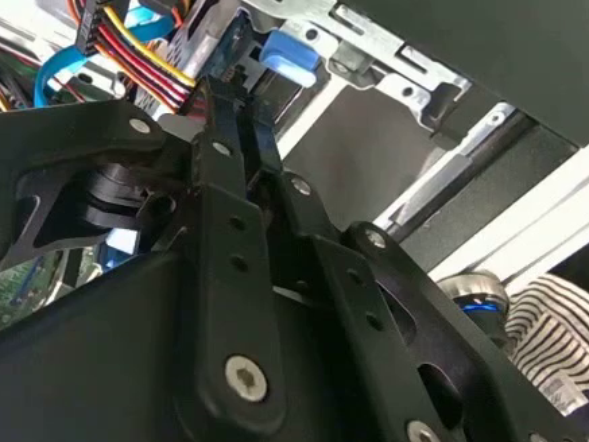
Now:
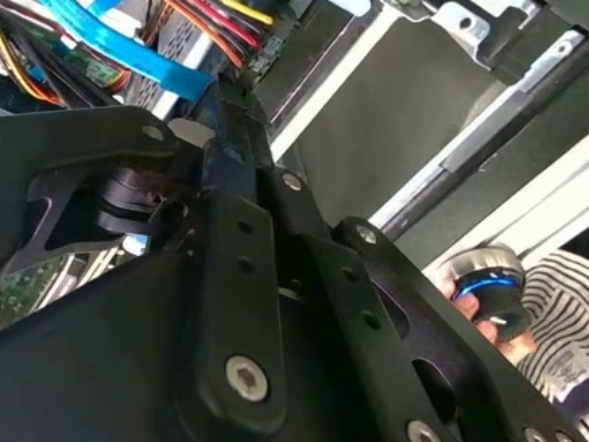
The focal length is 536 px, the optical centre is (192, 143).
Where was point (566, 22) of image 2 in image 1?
[496, 96]
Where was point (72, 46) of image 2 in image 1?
[57, 88]
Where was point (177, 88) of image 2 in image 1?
hidden
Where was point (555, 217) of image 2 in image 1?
[537, 246]
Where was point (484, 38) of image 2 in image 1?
[426, 104]
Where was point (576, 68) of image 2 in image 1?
[509, 135]
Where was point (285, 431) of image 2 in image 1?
on the gripper
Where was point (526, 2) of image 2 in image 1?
[458, 78]
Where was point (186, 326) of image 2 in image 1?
on the gripper
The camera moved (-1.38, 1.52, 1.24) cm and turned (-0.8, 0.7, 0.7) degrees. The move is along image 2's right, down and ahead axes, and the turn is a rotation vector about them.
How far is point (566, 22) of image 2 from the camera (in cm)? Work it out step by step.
Match in image 1: (496, 96)
Lens distortion: too large to triangulate
Depth by eye: about 13.8 cm
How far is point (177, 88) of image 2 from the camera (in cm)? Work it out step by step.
Match in image 1: hidden, so can't triangulate
Depth by eye: about 16.7 cm
